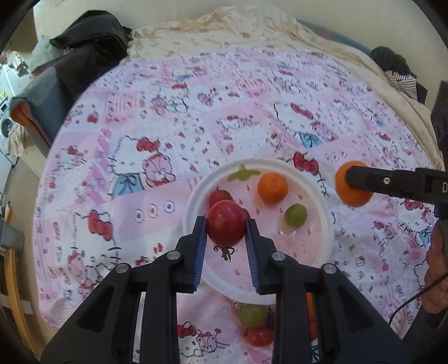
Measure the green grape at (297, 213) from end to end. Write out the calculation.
Physical size: about 3.3 cm
Edge pixels: (289, 226), (303, 205)
Apparent size = sqrt((303 - 289)^2 + (226 - 205)^2) = 25 px
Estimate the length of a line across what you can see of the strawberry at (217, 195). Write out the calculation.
Physical size: about 2.8 cm
Edge pixels: (208, 199), (229, 192)
Apparent size = sqrt((229 - 208)^2 + (199 - 192)^2) = 22 px
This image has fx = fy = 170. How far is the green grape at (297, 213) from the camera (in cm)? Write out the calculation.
Distance from the camera = focal length * physical size / apparent size = 170 * 3.3 / 25 = 22.4 cm
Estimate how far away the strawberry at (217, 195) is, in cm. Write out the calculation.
Distance from the camera = focal length * physical size / apparent size = 170 * 2.8 / 22 = 21.6 cm
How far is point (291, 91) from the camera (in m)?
0.387
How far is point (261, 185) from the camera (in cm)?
23.0
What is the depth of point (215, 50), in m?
0.591
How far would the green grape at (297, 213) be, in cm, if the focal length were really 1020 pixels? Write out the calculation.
Distance from the camera = focal length * physical size / apparent size = 1020 * 3.3 / 25 = 134.6 cm
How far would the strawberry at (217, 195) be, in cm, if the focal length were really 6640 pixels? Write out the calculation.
Distance from the camera = focal length * physical size / apparent size = 6640 * 2.8 / 22 = 845.1 cm
